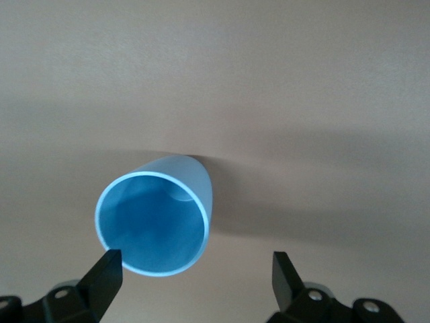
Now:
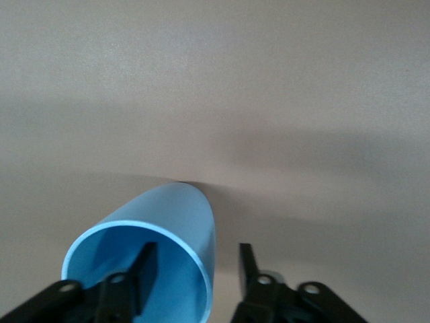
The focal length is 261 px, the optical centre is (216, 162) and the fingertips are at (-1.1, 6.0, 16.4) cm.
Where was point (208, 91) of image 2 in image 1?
[206, 78]
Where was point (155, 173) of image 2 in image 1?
[163, 148]
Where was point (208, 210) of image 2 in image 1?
[208, 178]
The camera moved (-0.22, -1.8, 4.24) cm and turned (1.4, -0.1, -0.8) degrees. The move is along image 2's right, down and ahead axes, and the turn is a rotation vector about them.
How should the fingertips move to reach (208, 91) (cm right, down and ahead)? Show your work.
Same point in image 1: (206, 78)
Lens distortion: small
Corrected for the turn = (206, 78) rotated by (-1.4, 0.1, 0.8) degrees = (208, 85)
Shift in y = 85 - 91 = -6 px, too small to triangulate
Estimated depth ≈ 20.7 cm
Right of the camera = (x - centre x) × depth / focal length = (208 - 216) × 20.7 / 261 = -0.6 cm
Down from the camera = (y - centre y) × depth / focal length = (91 - 162) × 20.7 / 261 = -5.6 cm
From the fingertips = (right, down, depth) - fingertips = (-0.6, -5.6, 20.7) - (-1.1, 6.0, 16.4) = (0.5, -11.6, 4.3) cm
Between the fingers? no
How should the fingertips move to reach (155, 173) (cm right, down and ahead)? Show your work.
Same point in image 1: (163, 148)
Lens distortion: small
Corrected for the turn = (163, 148) rotated by (-1.4, 0.1, 0.8) degrees = (164, 154)
Shift in y = 154 - 173 = -19 px
Pixels from centre = 154 - 162 = -8 px
Depth = (focal length × move down - pixels from centre × move ahead) / shift = (261 × (-1.8) - (-8) × 4.24) / (-19) = (-469.8 - (-33.92)) / (-19) = -435.88 / (-19) = 22.9 cm
Right of the camera = (x - centre x) × depth / focal length = (155 - 216) × 22.9 / 261 = -5.4 cm
Down from the camera = (y - centre y) × depth / focal length = (173 - 162) × 22.9 / 261 = 1.0 cm
From the fingertips = (right, down, depth) - fingertips = (-5.4, 1.0, 22.9) - (-1.1, 6.0, 16.4) = (-4.3, -5.0, 6.5) cm
Between the fingers? no
